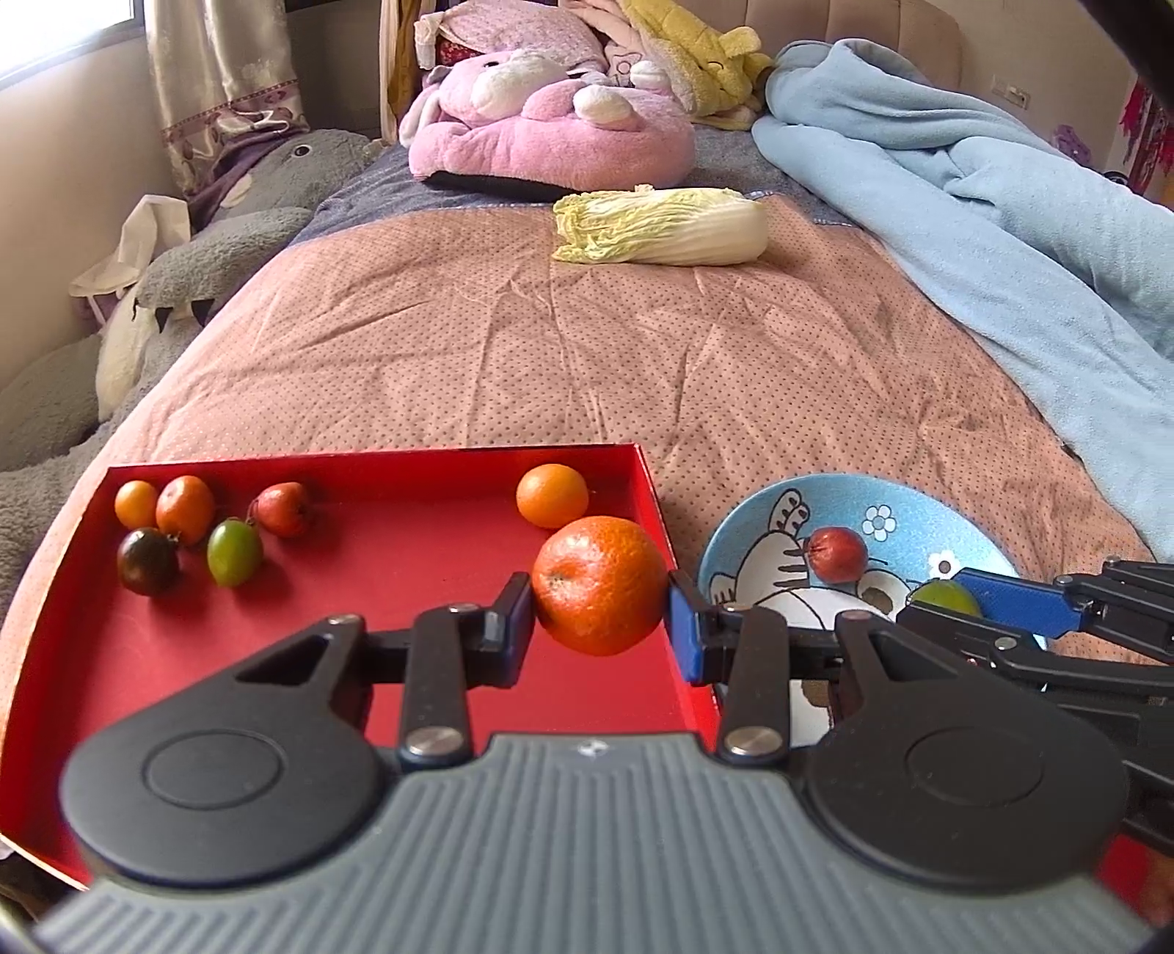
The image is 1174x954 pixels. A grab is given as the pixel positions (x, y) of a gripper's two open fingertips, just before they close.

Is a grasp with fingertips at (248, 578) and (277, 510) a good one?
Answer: No

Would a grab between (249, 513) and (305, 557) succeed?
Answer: Yes

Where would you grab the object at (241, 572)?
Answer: [[200, 583], [336, 511]]

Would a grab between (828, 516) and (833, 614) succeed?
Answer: Yes

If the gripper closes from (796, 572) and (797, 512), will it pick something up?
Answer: No

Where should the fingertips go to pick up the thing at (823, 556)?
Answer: [[787, 525], [880, 597]]

